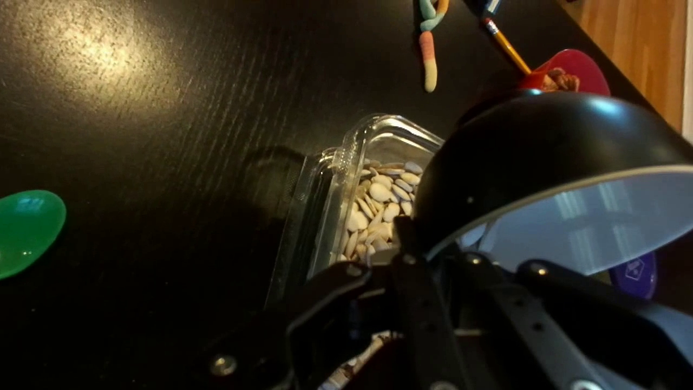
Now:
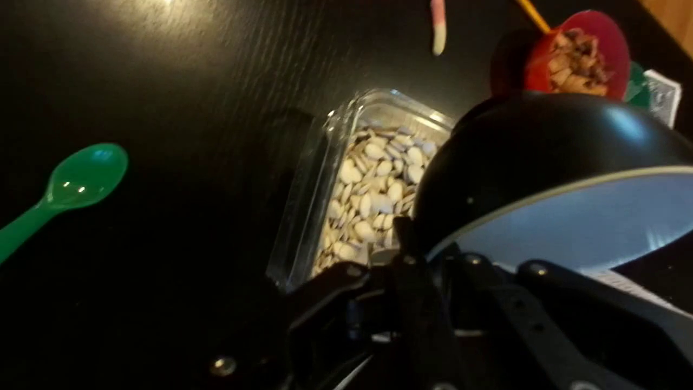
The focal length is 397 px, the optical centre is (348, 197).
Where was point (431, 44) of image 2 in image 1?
[422, 80]
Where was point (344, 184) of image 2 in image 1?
[350, 230]
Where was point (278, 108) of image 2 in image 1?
[263, 146]
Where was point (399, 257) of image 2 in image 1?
on the gripper
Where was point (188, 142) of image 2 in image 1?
[152, 187]
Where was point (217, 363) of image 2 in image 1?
on the gripper
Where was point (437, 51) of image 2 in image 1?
[430, 87]
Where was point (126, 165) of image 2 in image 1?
[65, 214]
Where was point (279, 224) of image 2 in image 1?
[267, 286]
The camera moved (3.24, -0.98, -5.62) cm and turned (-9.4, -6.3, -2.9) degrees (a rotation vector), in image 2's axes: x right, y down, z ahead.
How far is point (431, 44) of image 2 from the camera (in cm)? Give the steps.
Match in image 1: (422, 80)
Lens distortion: small
With the camera's turn undone = (422, 80) rotated by (9.4, 6.3, 2.9) degrees = (483, 6)
Shift in x = 483 - 431 = 52 px
Pixels from centre = 483 - 348 = 135 px
Depth = (focal length * move right - pixels from centre * move ahead) / shift = (397 * 3.24 - 135 * (-5.62)) / 52 = (1286.28 - (-758.7)) / 52 = 2044.98 / 52 = 39.3 cm
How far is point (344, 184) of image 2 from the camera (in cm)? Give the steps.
Match in image 1: (350, 230)
Lens distortion: small
With the camera's turn undone = (350, 230) rotated by (9.4, 6.3, 2.9) degrees = (394, 166)
Shift in x = 394 - 344 = 50 px
Pixels from centre = 394 - 348 = 46 px
Depth = (focal length * move right - pixels from centre * move ahead) / shift = (397 * 3.24 - 46 * (-5.62)) / 50 = (1286.28 - (-258.52)) / 50 = 1544.8 / 50 = 30.9 cm
